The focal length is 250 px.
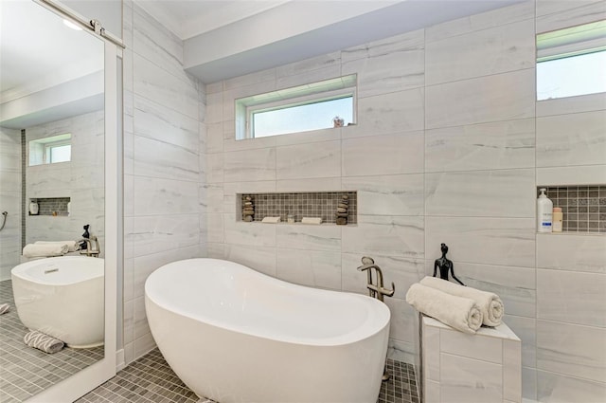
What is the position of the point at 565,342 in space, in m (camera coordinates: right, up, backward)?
(1.50, -0.81, -1.42)

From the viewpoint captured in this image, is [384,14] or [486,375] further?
[384,14]

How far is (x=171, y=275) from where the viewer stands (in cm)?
186

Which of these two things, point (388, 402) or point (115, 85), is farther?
point (115, 85)

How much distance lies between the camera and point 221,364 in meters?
1.22

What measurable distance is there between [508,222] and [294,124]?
1.81 m

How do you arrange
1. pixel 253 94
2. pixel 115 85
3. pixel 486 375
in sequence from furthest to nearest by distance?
pixel 253 94, pixel 115 85, pixel 486 375

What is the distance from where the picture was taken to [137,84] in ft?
6.15

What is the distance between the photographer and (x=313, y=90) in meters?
2.24

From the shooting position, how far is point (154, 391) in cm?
152

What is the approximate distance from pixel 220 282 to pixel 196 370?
0.83 m

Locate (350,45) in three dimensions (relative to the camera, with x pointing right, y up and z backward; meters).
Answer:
(0.37, 1.21, -1.94)

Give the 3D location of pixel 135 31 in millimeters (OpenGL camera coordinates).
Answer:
(-1244, 1262, -1852)

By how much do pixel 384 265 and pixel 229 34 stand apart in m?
2.20

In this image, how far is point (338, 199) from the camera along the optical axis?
84.0 inches

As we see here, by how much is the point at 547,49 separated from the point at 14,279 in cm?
329

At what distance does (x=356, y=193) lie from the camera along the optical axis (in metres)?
2.05

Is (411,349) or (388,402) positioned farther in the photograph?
(411,349)

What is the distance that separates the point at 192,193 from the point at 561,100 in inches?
108

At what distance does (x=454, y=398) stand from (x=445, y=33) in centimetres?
216

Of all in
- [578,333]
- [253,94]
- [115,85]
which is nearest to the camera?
[578,333]

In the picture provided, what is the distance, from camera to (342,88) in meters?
2.16

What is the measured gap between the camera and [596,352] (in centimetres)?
137
